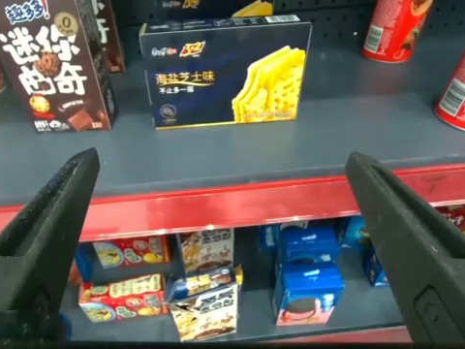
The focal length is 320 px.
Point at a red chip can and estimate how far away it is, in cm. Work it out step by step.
Position in the image: (398, 17)
Opposite edges: (371, 20), (417, 34)
Apparent size = √((417 - 371)² + (34 - 20)²) = 48 px
Real size ≈ 6.5 cm
Distance from the camera = focal length × real size / apparent size = 320 × 6.5 / 48 = 43.3 cm
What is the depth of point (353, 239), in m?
0.678
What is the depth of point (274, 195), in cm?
29.7
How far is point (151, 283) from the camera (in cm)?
54.9
